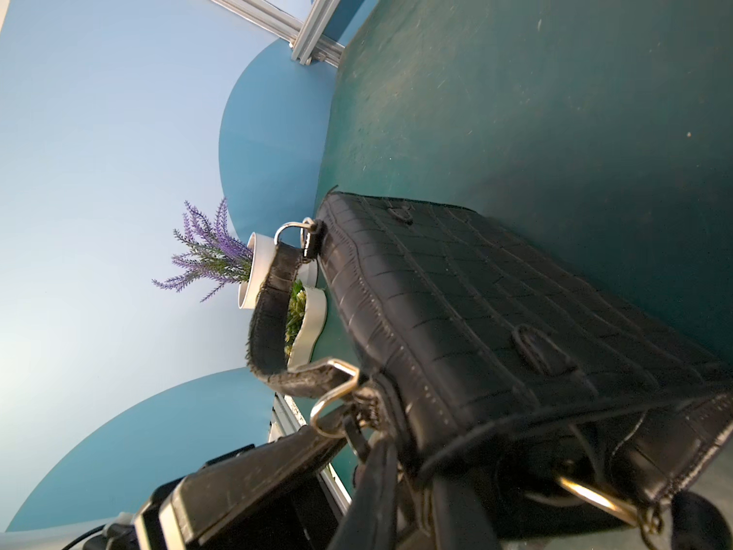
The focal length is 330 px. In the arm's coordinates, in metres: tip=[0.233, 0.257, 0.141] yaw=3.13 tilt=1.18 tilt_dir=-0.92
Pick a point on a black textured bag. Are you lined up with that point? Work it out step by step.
Black textured bag: at (467, 311)
Spot straight below the gripper: (624, 449)
Offset right in the image ≈ 0.004 m
Offset up in the image ≈ 0.048 m
Image right, in the arm's axes = (cos(yaw), sin(yaw)) = (cos(3.13), sin(3.13)) = (-1.000, 0.012)
Image up, in the arm's axes = (-sin(yaw), cos(yaw)) = (-0.012, -1.000)
Move = offset right · image right + offset up · image up = 0.004 · (-1.000, 0.012) + 0.048 · (-0.012, -1.000) = (-0.005, -0.048) m
Goal = tip + move = (0.233, 0.257) + (-0.005, -0.048) = (0.228, 0.209) m
Distance to move = √((-0.005)² + (-0.048)²) = 0.048 m
Lined up (within 0.02 m)? 0.048 ≥ 0.02, so no
